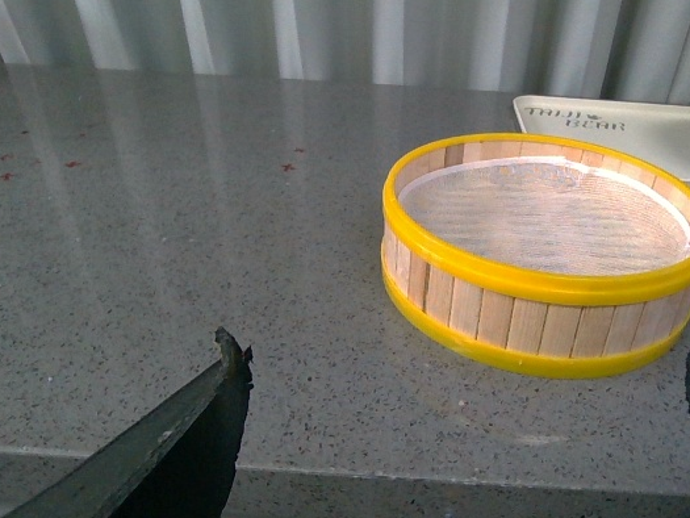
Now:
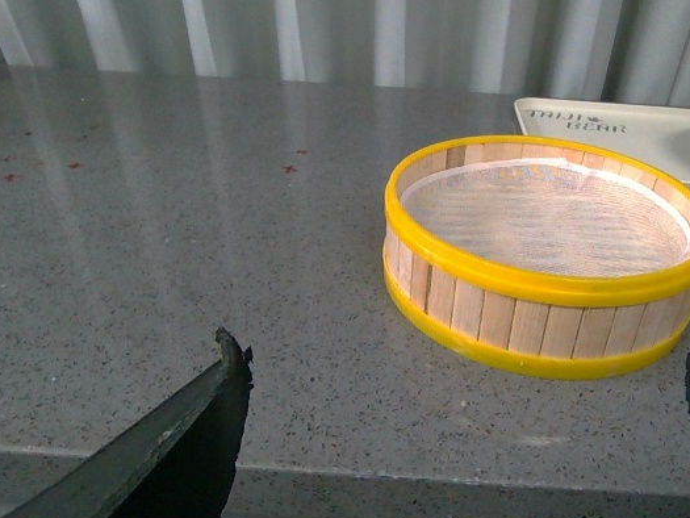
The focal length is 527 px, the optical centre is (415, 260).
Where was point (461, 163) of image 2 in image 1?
[460, 161]
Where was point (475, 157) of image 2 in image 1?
[473, 155]
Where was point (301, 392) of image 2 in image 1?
[299, 392]
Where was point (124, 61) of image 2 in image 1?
[121, 59]
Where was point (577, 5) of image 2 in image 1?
[576, 3]
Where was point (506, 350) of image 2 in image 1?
[505, 349]
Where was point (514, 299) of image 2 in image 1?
[512, 297]
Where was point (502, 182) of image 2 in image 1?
[501, 180]
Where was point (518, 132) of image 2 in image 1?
[517, 129]
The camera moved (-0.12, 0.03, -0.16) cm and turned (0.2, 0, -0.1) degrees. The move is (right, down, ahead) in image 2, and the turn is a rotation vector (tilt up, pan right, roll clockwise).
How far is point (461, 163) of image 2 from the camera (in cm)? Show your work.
Same point in image 1: (460, 161)
Lens distortion: small
With the camera's turn undone = (460, 161) rotated by (-0.2, 0, 0.1) degrees = (460, 163)
Disparity in x = 460 − 461 = -1 px, too small to triangulate
Estimated depth ≈ 44.3 cm
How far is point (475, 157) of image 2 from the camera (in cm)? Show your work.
Same point in image 1: (473, 155)
Lens distortion: small
With the camera's turn undone = (473, 155) rotated by (-0.2, 0, 0.1) degrees = (473, 157)
Disparity in x = 473 − 475 = -2 px, too small to triangulate
Estimated depth ≈ 44.6 cm
